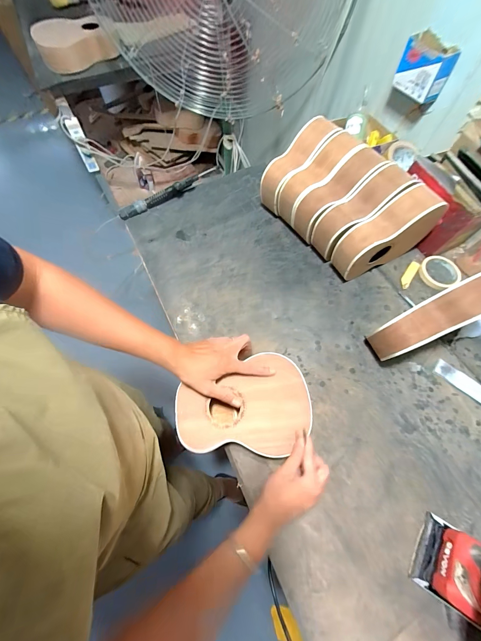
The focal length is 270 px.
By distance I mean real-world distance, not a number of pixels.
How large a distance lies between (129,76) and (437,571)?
1.697 meters

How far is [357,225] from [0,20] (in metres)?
2.473

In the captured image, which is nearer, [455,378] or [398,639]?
[398,639]

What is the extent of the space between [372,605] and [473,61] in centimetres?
105.4

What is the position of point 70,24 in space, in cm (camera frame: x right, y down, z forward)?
(-65.2, -113.3, 102.8)

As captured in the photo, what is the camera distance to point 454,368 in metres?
0.574

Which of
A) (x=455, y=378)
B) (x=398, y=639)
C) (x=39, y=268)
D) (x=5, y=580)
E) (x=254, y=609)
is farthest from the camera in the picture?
(x=254, y=609)

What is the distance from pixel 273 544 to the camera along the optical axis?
1.478 feet

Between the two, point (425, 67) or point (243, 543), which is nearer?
point (243, 543)

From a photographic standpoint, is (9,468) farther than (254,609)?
No

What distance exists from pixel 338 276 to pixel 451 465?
44.1 centimetres

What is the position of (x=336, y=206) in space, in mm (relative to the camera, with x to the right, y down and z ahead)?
(210, -251, 591)

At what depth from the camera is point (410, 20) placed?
28.79 inches

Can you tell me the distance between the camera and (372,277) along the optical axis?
67.3 cm

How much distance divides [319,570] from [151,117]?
2160 millimetres

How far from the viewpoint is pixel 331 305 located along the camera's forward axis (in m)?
0.642

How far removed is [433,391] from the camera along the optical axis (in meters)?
0.559

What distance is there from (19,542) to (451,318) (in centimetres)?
60.0

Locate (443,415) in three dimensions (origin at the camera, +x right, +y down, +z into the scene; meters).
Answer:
(0.408, 0.191, 0.540)

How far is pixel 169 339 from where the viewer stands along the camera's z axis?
45.2cm

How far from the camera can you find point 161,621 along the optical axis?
284 mm

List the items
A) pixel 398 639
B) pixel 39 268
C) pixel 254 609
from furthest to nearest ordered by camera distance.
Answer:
pixel 254 609, pixel 398 639, pixel 39 268

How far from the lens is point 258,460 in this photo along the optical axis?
1.638 ft
